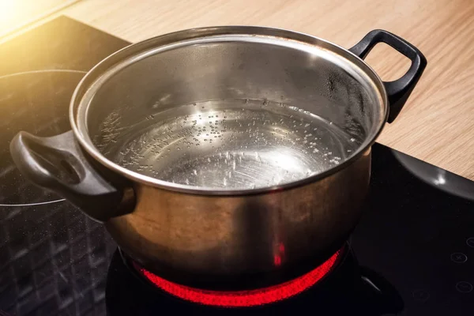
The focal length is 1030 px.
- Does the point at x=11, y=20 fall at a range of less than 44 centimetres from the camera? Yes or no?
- no
